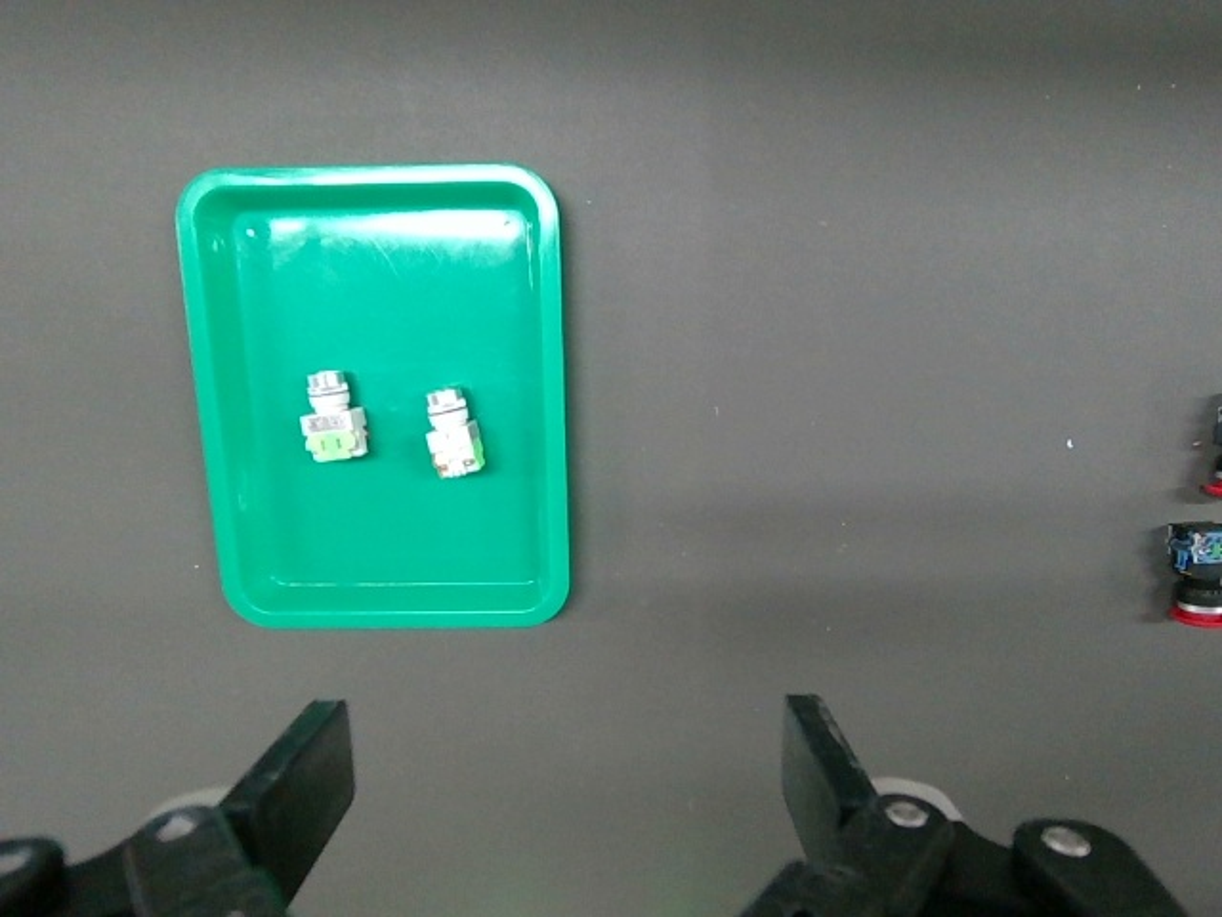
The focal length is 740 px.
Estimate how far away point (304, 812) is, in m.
0.129
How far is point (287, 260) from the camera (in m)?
0.535
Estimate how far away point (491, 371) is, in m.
0.550
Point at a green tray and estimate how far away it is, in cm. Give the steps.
Location: (409, 277)
Opposite edges: (367, 167), (379, 626)
Size in the image = √((379 − 367)² + (626 − 167)²) = 459 px
Real size ≈ 33.2 cm
Distance = focal length × real size / size in the image = 740 × 33.2 / 459 = 53.5 cm
